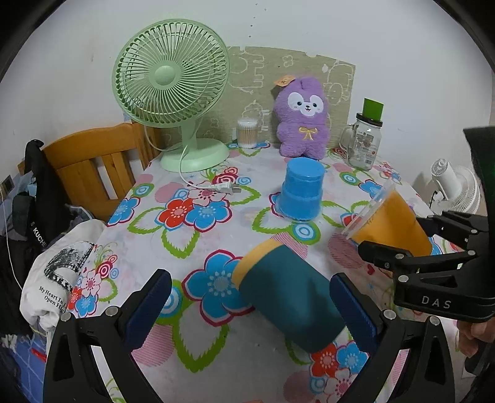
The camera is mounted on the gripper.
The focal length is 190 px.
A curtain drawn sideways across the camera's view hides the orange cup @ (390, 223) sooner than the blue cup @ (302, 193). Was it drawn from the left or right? Right.
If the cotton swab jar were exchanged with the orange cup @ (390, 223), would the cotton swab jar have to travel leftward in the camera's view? No.
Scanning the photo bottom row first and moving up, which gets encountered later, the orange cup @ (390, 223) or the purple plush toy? The purple plush toy.
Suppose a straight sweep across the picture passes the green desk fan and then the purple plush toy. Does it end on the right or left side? Right.
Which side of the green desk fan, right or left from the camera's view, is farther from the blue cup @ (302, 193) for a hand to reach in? Left.
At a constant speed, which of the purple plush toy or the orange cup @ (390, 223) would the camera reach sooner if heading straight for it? The orange cup.
